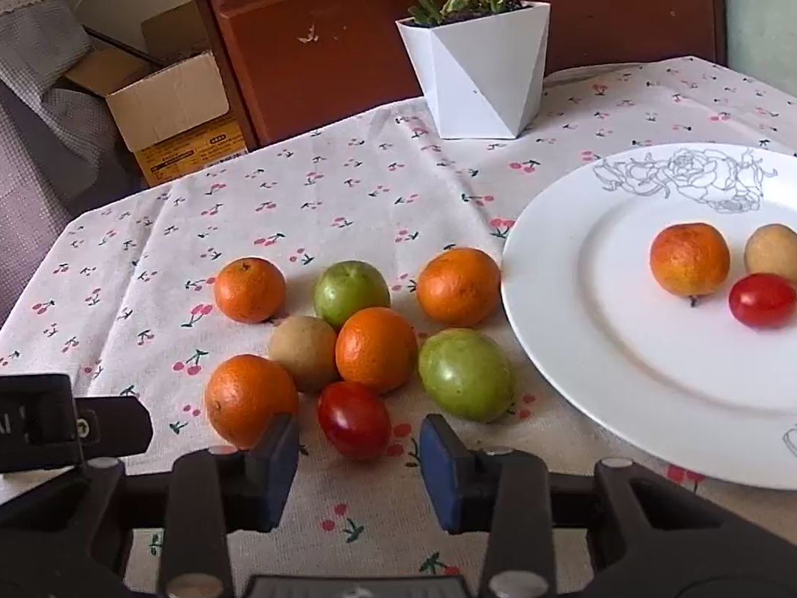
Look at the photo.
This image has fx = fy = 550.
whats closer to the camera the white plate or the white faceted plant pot The white plate, it seems.
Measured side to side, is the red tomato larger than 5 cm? No.
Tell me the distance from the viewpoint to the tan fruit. Somewhere near 18.8 cm.
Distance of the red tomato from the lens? About 16.4 cm from the camera.
